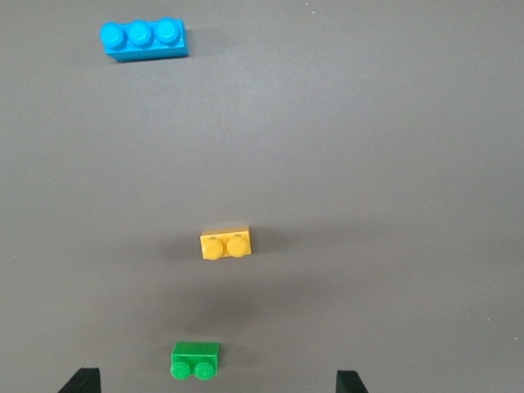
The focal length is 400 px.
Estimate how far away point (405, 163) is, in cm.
52.9
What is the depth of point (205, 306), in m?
0.569
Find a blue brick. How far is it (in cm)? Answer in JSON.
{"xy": [144, 38], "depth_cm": 45.2}
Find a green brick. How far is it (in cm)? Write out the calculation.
Location: (193, 361)
Endpoints: (170, 361), (219, 361)
Apparent span = 219 − 170 = 49 px
True span ≈ 6.7 cm
Distance = focal length × true span / apparent span = 400 × 6.7 / 49 = 54.7 cm
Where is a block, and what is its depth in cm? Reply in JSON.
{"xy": [224, 244], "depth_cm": 51.9}
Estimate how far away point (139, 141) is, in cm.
52.4
